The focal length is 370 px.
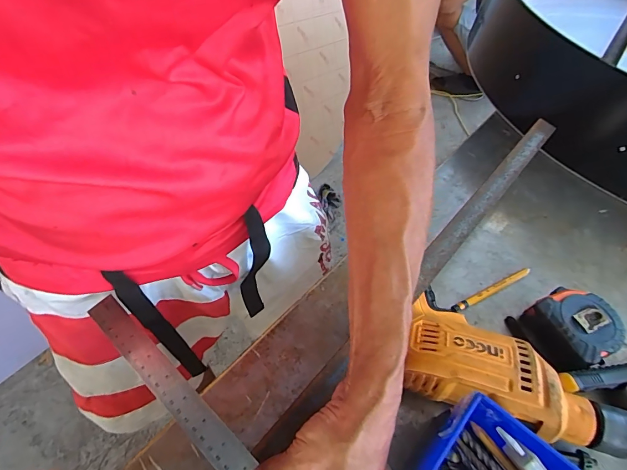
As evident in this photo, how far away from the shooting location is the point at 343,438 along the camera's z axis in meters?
0.252

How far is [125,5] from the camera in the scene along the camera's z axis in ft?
0.543

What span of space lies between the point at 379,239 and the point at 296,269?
11.20 inches

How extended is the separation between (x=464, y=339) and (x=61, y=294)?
1.298 ft

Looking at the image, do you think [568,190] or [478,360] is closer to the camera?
[478,360]

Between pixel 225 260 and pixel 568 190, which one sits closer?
pixel 225 260

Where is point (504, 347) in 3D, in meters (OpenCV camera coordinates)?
(0.184, 0.109, 0.359)

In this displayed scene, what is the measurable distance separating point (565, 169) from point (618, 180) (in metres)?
0.072

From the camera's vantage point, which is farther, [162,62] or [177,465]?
[177,465]

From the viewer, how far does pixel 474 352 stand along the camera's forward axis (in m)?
0.353

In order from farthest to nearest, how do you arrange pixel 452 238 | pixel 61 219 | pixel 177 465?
pixel 452 238 → pixel 177 465 → pixel 61 219

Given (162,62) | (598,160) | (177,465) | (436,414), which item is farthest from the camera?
(598,160)

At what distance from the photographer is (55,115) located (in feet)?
0.690

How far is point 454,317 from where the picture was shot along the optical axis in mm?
391

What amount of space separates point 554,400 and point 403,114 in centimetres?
28.5

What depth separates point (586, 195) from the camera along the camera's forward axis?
1.913 ft

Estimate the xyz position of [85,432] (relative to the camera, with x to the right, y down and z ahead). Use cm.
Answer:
(-63.6, 55.0, 100.3)

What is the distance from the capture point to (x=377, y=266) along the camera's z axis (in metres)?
0.280

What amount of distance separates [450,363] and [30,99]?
0.376 meters

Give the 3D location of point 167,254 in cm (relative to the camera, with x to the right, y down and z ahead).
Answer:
(-13.1, 1.7, 32.3)

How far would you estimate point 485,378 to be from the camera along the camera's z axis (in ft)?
1.110

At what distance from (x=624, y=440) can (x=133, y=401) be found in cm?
59.8

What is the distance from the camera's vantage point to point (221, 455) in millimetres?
296
